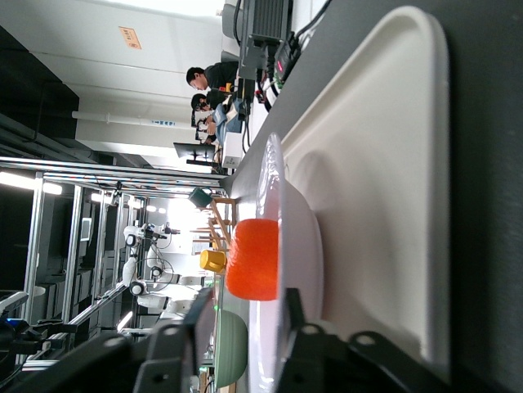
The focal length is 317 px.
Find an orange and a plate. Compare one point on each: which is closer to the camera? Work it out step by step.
Orange: at (251, 259), depth ≈ 23.2 cm
Plate: at (294, 246), depth ≈ 17.4 cm
Depths: 17.4 < 23.2
Answer: plate
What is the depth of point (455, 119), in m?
0.11
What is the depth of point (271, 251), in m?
0.23
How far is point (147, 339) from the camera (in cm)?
11.7
